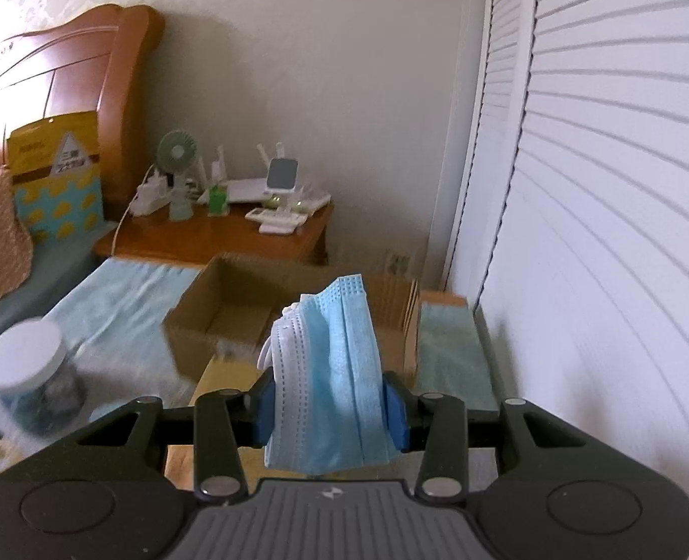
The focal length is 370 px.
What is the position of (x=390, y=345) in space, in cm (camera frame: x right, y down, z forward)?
(5.0, 7.0, 39.9)

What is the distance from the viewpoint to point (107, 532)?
0.038 m

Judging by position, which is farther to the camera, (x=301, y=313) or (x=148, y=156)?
(x=148, y=156)

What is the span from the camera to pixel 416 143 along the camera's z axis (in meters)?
0.918

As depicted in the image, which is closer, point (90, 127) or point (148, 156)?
point (90, 127)

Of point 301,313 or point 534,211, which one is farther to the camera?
point 534,211

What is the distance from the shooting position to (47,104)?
0.794 meters

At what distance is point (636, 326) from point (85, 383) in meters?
0.473

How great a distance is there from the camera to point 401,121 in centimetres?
89.7

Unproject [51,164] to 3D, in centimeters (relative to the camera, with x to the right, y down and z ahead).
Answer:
(-70.0, -28.7, 66.7)

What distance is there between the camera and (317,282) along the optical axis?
1.355 feet

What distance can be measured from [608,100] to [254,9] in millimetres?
926

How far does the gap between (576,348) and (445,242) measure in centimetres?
79.3

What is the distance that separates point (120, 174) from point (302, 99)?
513 millimetres

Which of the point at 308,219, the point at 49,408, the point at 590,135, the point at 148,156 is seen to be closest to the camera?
the point at 590,135

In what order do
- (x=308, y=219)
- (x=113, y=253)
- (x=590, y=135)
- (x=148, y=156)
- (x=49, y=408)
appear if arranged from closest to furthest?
(x=590, y=135)
(x=49, y=408)
(x=113, y=253)
(x=308, y=219)
(x=148, y=156)

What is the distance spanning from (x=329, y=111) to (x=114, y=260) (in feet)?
2.125

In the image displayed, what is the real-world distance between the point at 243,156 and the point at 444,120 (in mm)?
552

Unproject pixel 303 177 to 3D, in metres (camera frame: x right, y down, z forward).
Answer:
(-0.110, -0.281, 1.000)

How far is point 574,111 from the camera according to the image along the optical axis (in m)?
0.267

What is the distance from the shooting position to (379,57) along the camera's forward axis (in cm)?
82.4

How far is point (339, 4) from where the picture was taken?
0.766m

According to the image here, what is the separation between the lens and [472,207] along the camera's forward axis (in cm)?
79.6
